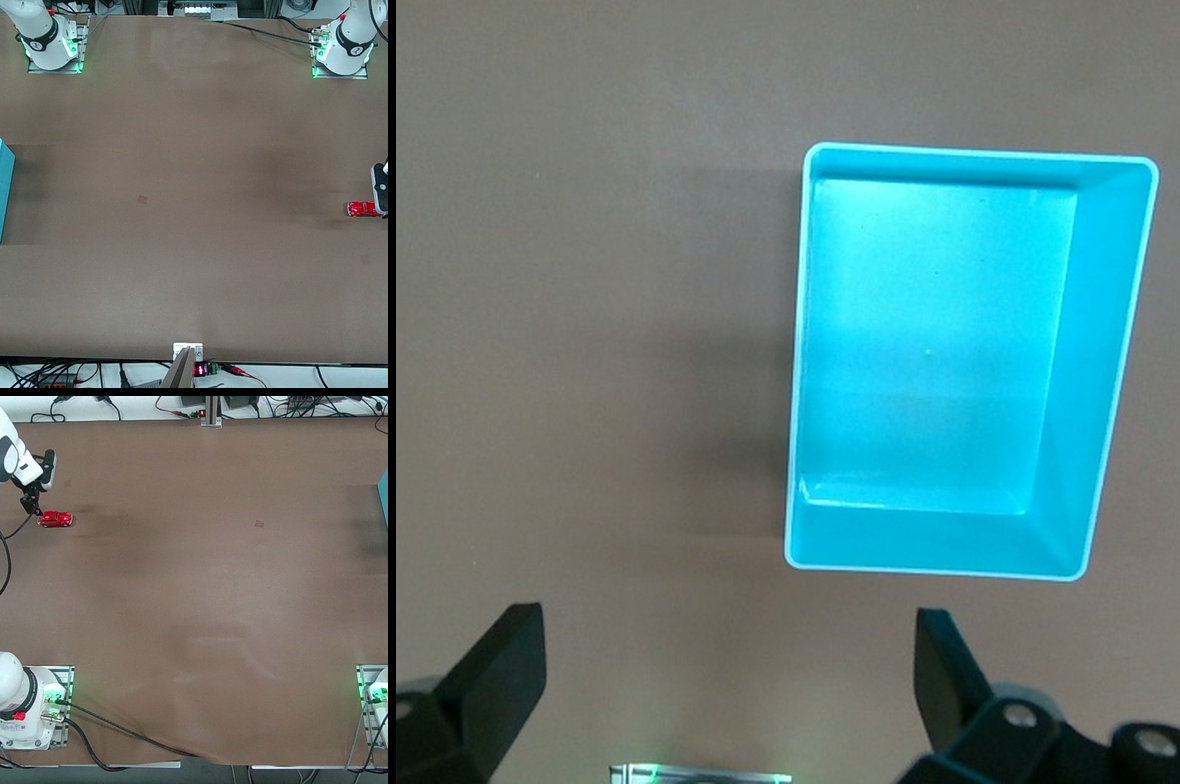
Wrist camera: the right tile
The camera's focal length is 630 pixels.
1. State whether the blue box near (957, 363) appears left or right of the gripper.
Right.
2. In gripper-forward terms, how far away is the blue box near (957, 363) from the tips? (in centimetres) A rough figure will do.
Approximately 41 cm.
